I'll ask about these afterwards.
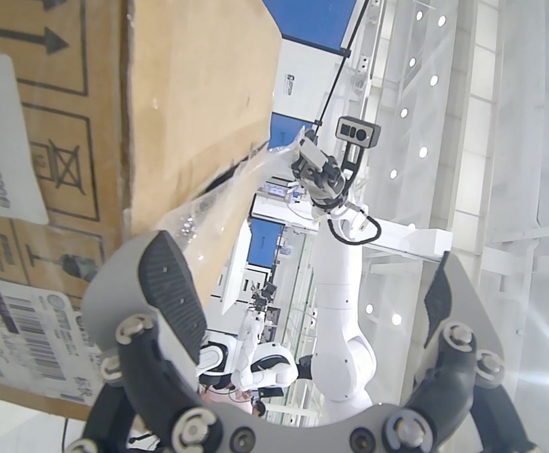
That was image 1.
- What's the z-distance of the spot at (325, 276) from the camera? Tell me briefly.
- Close to 1.8 feet.
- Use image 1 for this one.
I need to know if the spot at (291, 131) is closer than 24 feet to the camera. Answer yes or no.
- Yes
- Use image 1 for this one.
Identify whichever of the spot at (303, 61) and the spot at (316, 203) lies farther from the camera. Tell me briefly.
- Farther: the spot at (303, 61)
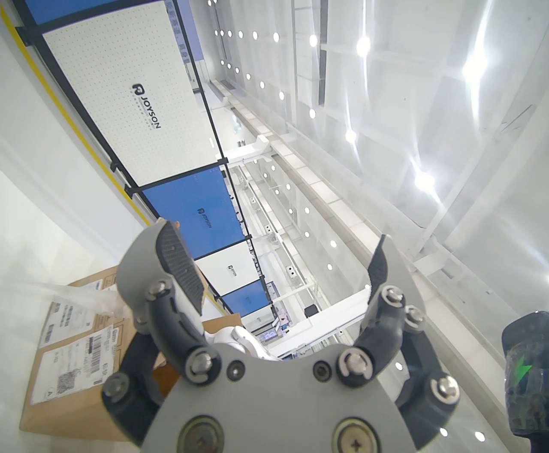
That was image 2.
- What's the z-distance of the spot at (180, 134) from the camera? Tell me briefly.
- Close to 7.0 feet.
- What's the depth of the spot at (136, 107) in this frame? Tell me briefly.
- Depth: 6.0 feet.
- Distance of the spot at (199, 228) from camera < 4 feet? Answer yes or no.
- No
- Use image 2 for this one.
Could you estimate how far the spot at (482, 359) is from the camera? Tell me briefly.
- 16.8 feet from the camera.
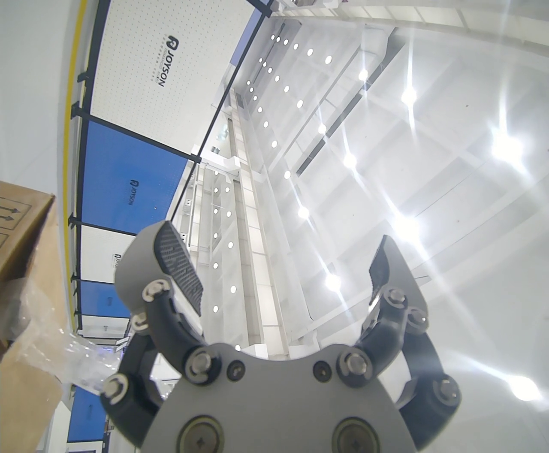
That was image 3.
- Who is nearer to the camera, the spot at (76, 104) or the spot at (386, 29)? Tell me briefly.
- Going with the spot at (76, 104).
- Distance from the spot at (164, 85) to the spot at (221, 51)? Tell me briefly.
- ~1.9 feet
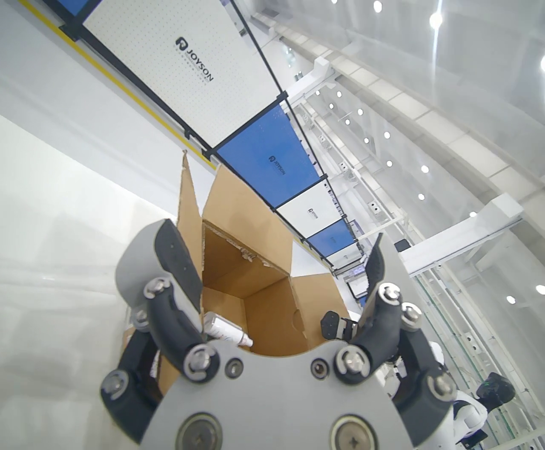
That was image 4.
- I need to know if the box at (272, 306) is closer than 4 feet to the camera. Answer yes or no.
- Yes
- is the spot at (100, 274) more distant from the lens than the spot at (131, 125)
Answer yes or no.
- No
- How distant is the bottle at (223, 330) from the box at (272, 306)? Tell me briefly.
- Looks like 0.5 feet.
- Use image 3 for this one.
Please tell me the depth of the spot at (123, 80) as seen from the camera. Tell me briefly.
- It's about 5.4 feet away.
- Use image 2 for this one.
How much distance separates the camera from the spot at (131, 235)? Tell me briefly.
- Roughly 6.7 feet from the viewpoint.
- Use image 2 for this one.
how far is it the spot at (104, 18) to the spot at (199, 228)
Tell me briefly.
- Straight line: 7.7 feet.
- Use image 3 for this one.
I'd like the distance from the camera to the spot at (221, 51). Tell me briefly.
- Close to 5.5 feet.
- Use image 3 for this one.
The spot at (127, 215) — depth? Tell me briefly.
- Approximately 8.7 feet.
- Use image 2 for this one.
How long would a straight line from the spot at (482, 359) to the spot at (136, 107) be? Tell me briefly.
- Around 29.7 feet, point to point.
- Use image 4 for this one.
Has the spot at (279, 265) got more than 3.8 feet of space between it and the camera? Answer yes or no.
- No
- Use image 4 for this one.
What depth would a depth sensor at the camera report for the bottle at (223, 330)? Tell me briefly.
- It's roughly 1.3 feet from the lens.
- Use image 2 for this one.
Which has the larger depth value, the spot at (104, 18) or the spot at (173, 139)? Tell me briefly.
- The spot at (173, 139), I'd say.
